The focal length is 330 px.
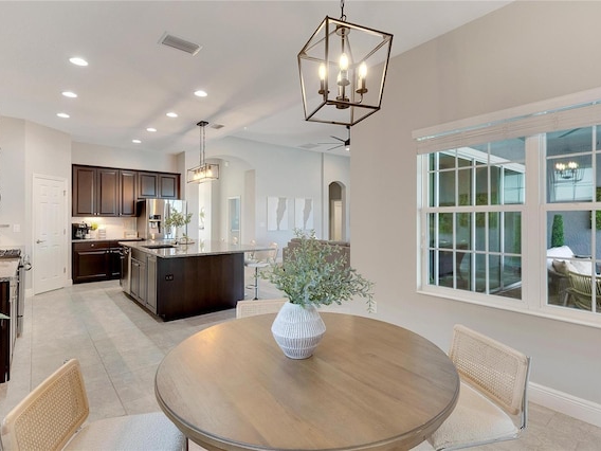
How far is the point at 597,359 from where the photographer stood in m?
2.14

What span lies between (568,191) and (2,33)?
475 cm

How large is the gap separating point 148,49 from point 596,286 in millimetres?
4143

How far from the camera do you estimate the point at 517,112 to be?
2.46 m

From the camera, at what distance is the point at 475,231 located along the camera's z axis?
2.88 m

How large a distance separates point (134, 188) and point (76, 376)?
707 cm

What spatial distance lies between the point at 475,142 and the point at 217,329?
2.45 meters

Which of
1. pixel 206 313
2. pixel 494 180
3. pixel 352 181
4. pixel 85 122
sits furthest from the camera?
pixel 85 122

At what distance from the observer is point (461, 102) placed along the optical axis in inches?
110

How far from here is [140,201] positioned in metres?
7.44

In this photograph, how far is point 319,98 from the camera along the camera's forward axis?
5293 millimetres

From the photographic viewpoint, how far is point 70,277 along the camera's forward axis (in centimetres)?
652

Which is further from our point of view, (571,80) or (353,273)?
(571,80)

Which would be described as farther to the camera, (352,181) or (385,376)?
(352,181)

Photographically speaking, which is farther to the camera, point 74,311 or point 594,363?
point 74,311

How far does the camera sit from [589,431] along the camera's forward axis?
81.3 inches

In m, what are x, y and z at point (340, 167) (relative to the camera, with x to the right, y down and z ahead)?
(1.25, -1.83, 10.43)

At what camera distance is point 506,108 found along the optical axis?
2.54 metres

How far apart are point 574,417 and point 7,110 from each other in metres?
7.40

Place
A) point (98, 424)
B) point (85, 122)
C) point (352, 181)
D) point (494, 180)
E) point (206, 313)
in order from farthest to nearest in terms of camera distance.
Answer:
point (85, 122), point (206, 313), point (352, 181), point (494, 180), point (98, 424)

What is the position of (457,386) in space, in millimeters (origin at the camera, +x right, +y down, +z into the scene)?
(546, 561, 1147)

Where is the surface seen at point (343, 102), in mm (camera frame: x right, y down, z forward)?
(204, -589, 1575)

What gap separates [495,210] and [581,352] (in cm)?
113
